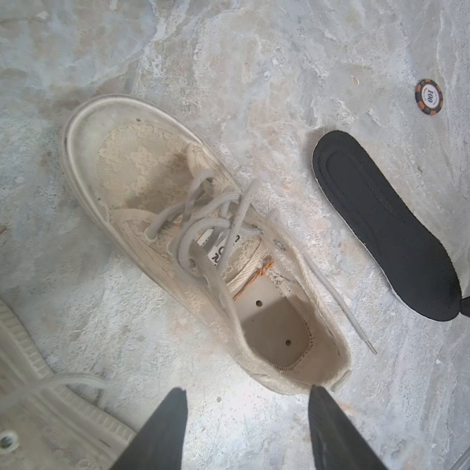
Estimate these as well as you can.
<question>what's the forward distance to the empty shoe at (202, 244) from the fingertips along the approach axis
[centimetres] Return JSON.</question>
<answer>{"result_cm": 7.5}</answer>
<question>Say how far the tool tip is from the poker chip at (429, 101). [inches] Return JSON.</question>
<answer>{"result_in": 14.4}</answer>
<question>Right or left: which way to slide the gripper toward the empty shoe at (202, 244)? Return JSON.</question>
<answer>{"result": "left"}</answer>
